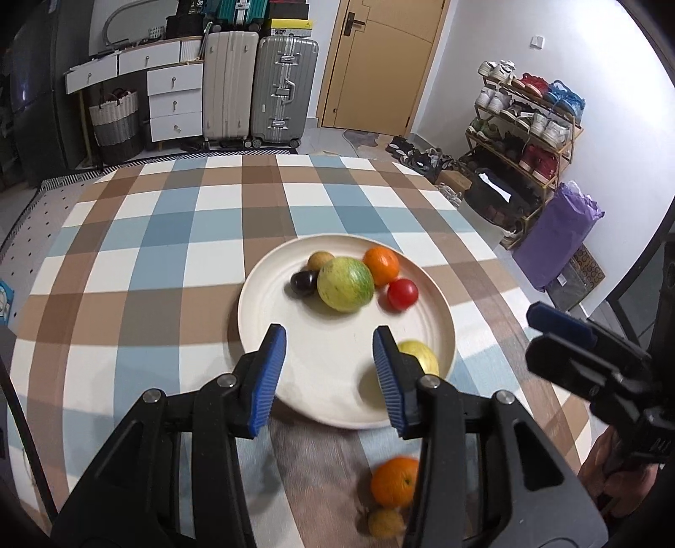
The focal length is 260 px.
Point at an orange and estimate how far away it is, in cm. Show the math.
Position in the image: (382, 265)
Endpoints: (373, 247), (391, 282)
Apparent span = sqrt((391 - 373)**2 + (282 - 247)**2) = 39 px
Actual span ~ 4.7 cm
Distance = focal length * actual span / apparent span = 260 * 4.7 / 39 = 31.3 cm
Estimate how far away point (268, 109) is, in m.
1.485
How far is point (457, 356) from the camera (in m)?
0.270
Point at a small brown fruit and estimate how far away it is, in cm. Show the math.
Position in the image: (320, 260)
Endpoints: (307, 269), (328, 251)
Apparent span = sqrt((328 - 307)**2 + (269 - 251)**2) = 28 px
Actual span ~ 3.0 cm
Distance = focal length * actual span / apparent span = 260 * 3.0 / 28 = 27.9 cm
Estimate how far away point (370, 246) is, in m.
0.333
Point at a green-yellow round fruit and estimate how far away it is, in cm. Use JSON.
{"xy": [345, 283], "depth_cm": 24.8}
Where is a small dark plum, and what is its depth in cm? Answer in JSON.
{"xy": [304, 282], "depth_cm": 27.3}
